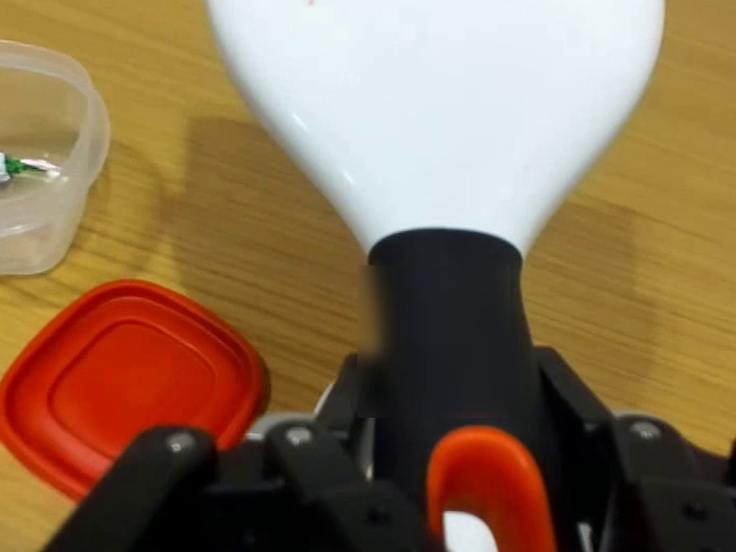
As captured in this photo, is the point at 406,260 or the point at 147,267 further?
the point at 147,267

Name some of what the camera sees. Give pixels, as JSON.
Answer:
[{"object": "clear container", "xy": [67, 235]}]

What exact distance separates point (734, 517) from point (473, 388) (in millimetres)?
54

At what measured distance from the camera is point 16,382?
0.343 metres

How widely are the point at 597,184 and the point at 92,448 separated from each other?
0.366m

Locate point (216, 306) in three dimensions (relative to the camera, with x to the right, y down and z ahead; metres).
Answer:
(-0.082, 0.017, 0.399)

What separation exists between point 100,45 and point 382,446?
438 millimetres

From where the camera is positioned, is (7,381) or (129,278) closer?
(7,381)

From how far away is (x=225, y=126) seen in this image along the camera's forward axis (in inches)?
18.76

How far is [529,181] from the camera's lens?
7.20 inches

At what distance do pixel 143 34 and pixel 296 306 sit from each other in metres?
0.236

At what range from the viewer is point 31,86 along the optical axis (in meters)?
0.395

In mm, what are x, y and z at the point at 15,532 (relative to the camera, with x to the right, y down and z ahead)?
(-154, 112, 313)

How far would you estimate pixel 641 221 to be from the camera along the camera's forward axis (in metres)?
0.511

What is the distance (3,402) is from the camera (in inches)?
13.11

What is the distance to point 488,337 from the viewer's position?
0.496ft

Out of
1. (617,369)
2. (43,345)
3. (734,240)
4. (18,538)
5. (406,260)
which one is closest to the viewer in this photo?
(406,260)

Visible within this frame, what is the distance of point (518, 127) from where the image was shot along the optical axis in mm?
187
